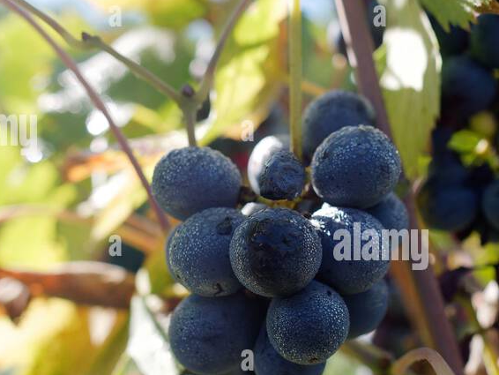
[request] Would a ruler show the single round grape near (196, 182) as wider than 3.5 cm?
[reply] No.
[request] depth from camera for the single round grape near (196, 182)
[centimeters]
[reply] ~16.2 cm.
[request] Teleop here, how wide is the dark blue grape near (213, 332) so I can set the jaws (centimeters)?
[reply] ~1.7 cm.
